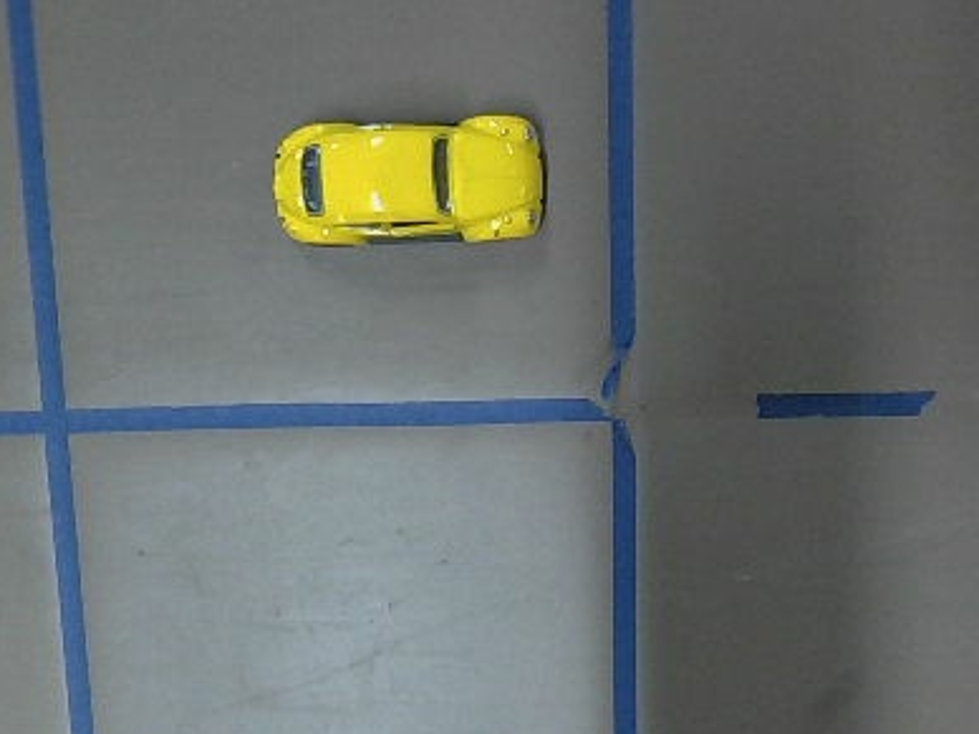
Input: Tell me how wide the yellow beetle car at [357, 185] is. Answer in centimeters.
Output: 4.2
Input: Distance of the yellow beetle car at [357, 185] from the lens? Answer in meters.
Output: 0.443
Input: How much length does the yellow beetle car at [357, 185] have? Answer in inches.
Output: 4.1
